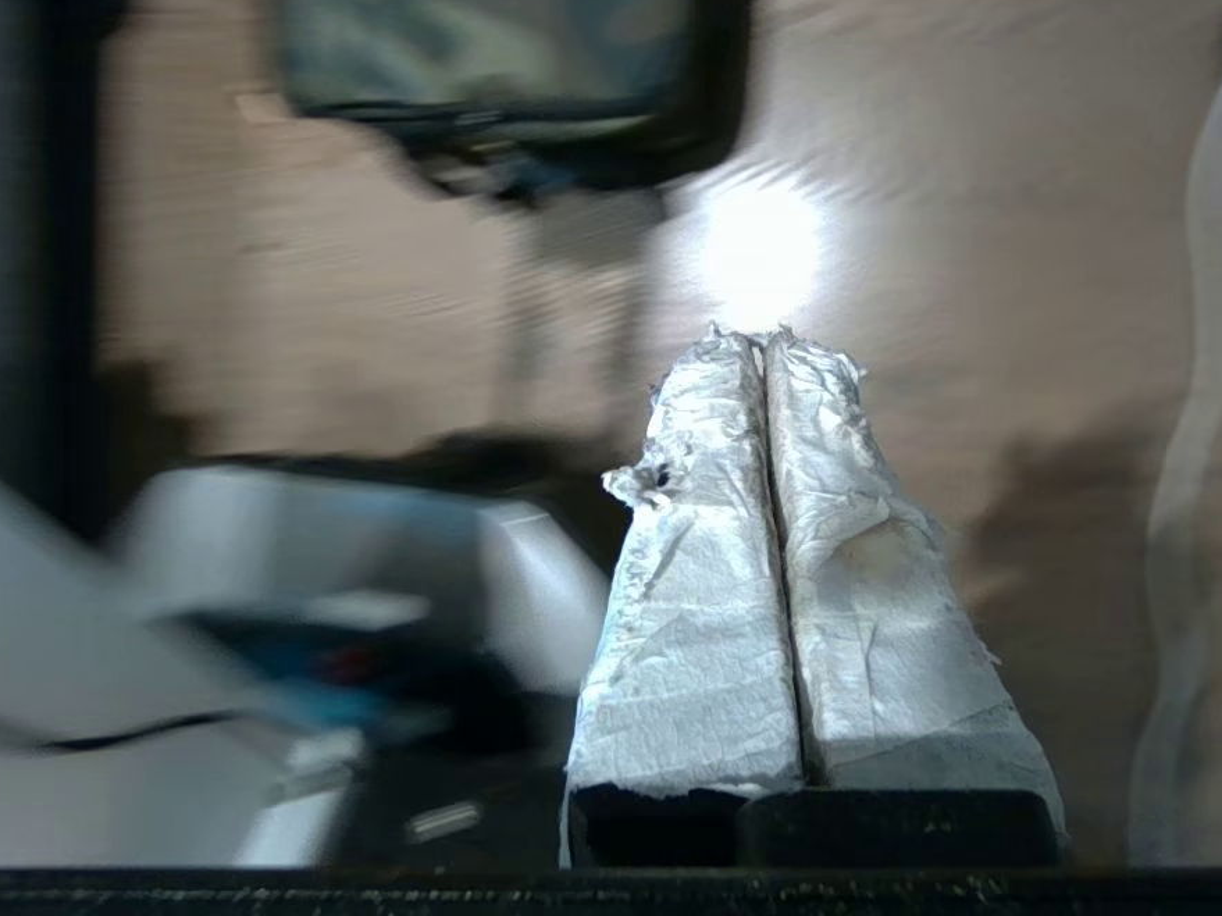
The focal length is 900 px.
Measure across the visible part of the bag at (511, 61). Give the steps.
Real size ~ 36.7 cm
Edge pixels: (271, 61), (751, 61)
Size in the image = 751 - 271 = 480 px
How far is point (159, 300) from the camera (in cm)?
87.8
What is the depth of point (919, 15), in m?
0.71
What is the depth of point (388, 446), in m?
0.84
